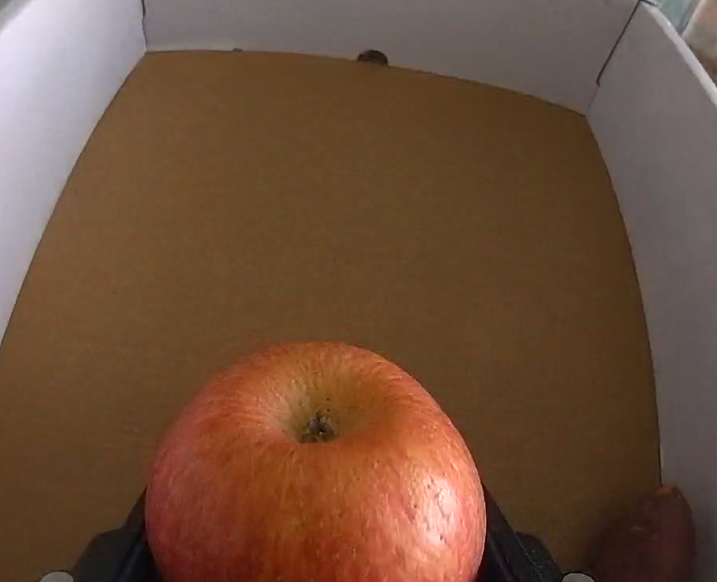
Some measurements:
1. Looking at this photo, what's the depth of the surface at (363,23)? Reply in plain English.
Maybe 24.7 centimetres.
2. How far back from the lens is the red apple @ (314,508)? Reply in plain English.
The red apple @ (314,508) sits about 6.4 centimetres away.
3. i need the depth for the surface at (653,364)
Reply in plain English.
19.4 centimetres, roughly.
